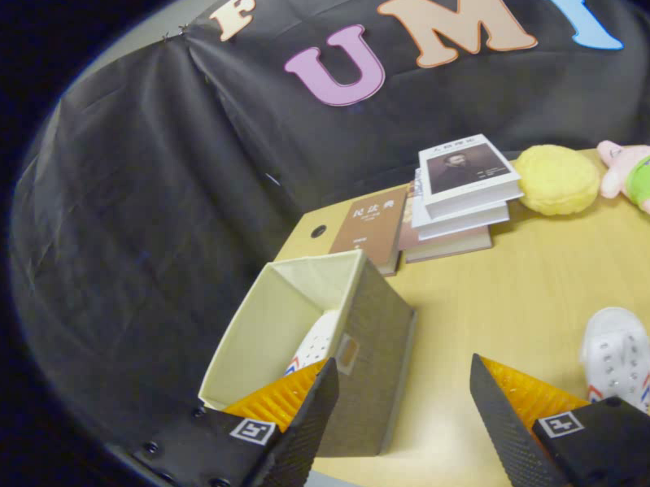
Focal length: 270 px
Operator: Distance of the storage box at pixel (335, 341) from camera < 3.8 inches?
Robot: Nope.
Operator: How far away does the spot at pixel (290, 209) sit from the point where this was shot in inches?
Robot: 45.7 inches.
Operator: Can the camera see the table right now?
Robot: Yep.
